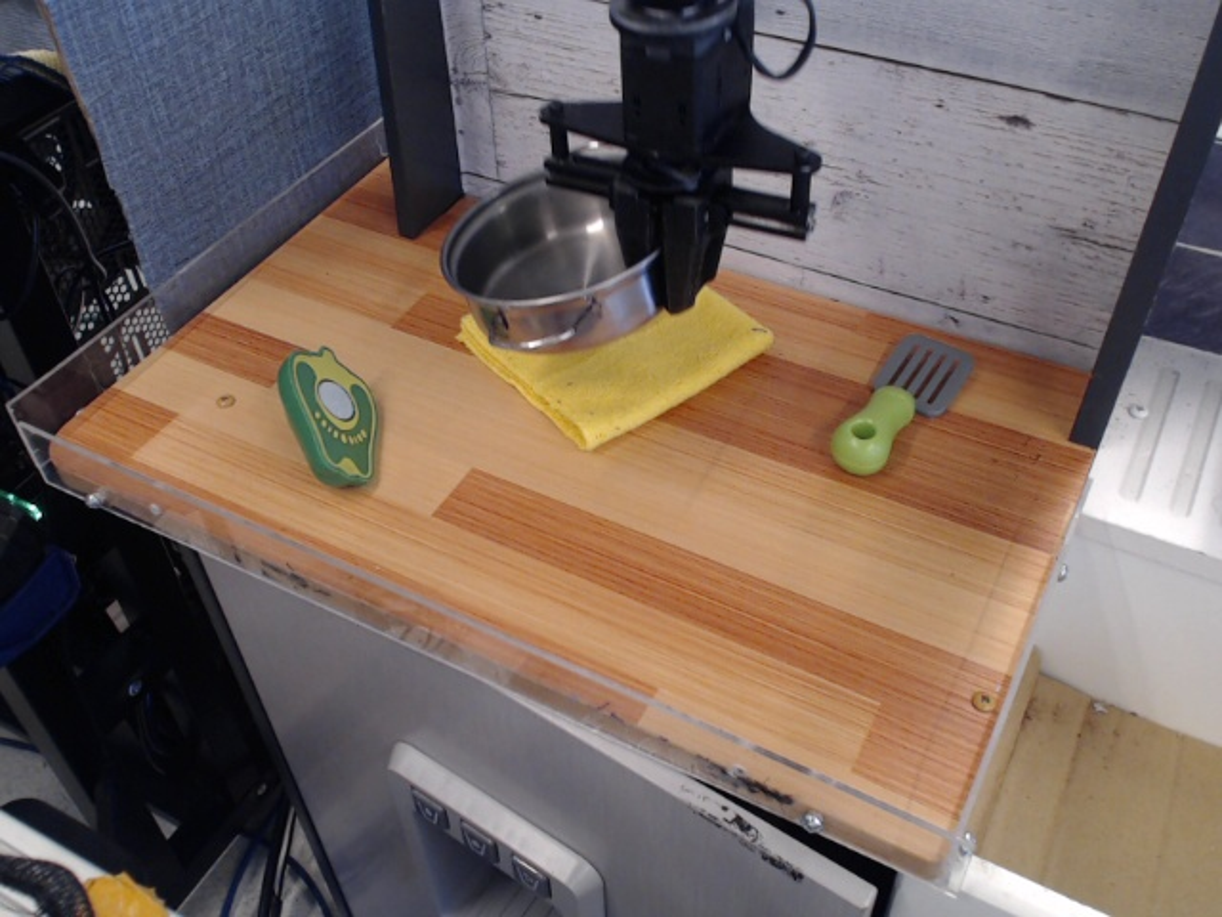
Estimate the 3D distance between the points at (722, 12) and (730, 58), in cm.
2.6
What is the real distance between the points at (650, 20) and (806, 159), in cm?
6.8
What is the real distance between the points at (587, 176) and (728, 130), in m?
0.055
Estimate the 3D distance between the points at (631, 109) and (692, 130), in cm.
2.2
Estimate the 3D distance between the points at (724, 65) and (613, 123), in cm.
4.4
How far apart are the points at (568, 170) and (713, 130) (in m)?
0.059
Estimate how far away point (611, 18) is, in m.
0.359
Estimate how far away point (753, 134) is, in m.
0.391
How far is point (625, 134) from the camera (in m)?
0.390
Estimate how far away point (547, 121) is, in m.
0.407
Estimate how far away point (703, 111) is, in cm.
37.4
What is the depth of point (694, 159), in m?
0.383
